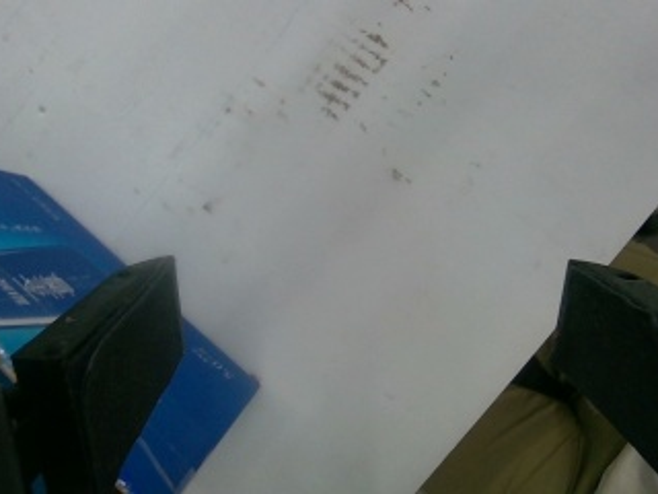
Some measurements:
### what is distance of the point at (336, 328) to the camera
In mm, please. A rough figure will do. Leave out the unit.
334

### From this vantage point, how far off is the carton at (42, 272)? In mm, please. A rough figure will do. Leave out the unit.
241

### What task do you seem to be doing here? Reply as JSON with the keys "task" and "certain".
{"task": "possibly reaching for a blue package on a white surface", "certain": false}

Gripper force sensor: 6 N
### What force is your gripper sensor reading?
The gripper force sensor reads 6 N.

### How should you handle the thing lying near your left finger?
Grip gently, avoid crushing it

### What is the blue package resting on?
The blue package is resting on a white surface with some brown marks.

### So how far away from us is the point at (622, 155) in this picture? In mm, please. A rough figure will do. Leave out the unit.
330

### Is the gap between the camera and the point at (256, 466) smaller than 170 millimetres?
no

